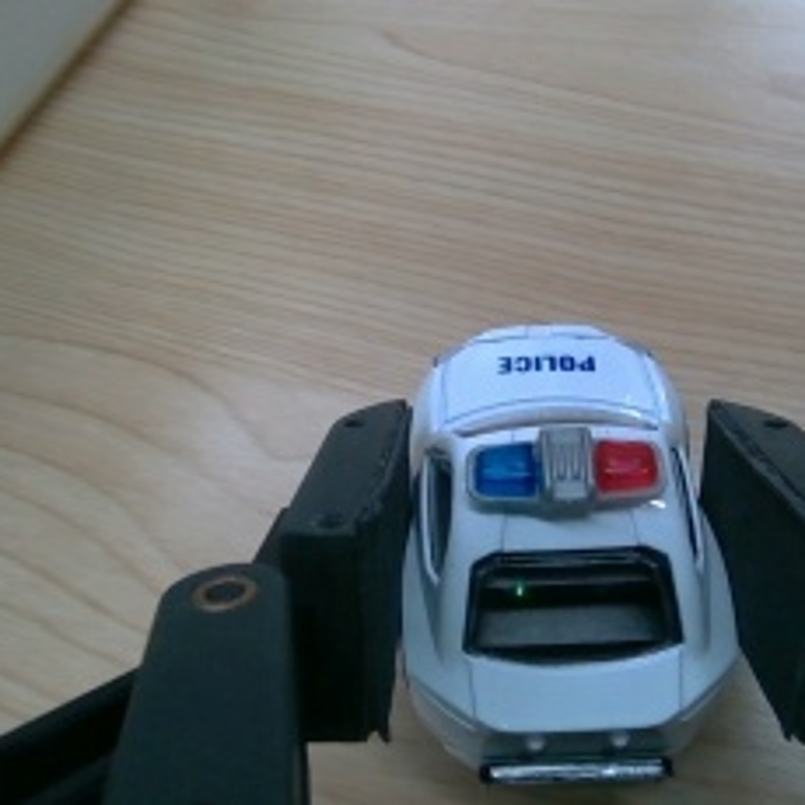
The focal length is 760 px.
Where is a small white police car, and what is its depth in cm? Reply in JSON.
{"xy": [568, 621], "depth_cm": 7.8}
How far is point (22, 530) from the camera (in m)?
0.138
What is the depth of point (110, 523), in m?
0.136
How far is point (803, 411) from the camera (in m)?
0.129
